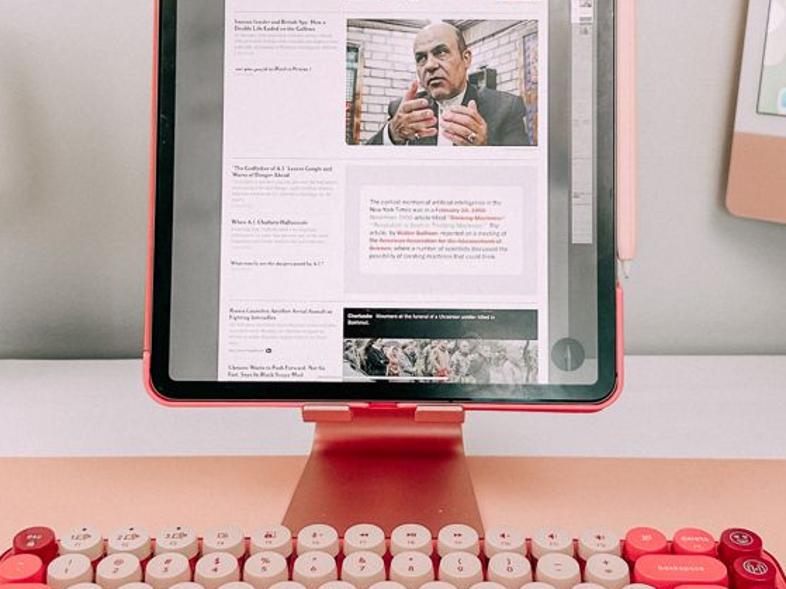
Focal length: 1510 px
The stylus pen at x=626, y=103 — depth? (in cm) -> Approx. 68.5 centimetres
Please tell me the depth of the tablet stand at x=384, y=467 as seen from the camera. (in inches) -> Approx. 28.0 inches
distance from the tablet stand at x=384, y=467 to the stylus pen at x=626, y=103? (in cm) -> Approx. 20.3 centimetres
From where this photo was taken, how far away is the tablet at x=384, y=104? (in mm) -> Approx. 700 millimetres
